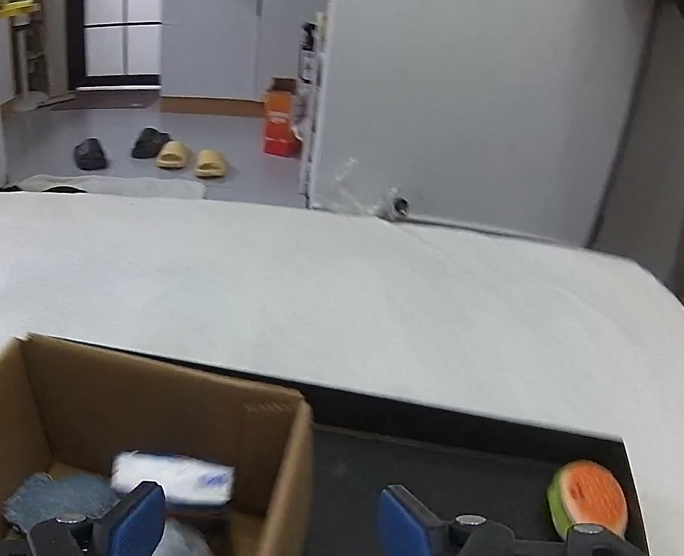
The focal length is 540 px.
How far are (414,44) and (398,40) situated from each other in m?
0.045

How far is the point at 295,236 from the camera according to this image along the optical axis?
0.591 metres

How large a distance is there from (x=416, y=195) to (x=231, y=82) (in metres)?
1.376

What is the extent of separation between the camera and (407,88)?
1456mm

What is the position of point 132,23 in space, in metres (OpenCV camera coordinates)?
(-1.119, -1.498, 2.707)

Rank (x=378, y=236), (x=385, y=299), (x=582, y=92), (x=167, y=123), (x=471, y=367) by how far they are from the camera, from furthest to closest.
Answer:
(x=167, y=123) > (x=582, y=92) > (x=378, y=236) > (x=385, y=299) > (x=471, y=367)

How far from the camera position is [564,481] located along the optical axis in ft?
0.969

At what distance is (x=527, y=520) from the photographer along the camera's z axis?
0.978 ft

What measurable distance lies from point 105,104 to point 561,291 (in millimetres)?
2723

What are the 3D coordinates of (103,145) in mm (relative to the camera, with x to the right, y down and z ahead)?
(-962, -578, 2069)

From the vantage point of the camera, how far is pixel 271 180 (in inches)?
75.17

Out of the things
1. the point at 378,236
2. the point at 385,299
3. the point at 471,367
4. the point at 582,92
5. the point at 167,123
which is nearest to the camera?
the point at 471,367

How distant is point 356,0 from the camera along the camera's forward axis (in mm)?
1356

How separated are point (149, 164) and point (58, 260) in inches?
60.82

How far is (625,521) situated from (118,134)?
2.395 meters

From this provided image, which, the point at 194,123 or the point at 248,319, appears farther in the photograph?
the point at 194,123

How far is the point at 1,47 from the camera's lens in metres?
2.255

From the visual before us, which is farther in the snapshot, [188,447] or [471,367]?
[471,367]

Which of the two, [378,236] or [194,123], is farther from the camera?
[194,123]

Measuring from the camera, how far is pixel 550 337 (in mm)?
491

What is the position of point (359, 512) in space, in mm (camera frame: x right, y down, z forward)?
(13, 132, 291)

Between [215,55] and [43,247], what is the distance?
2207 millimetres

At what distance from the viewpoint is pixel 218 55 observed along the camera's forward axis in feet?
7.988
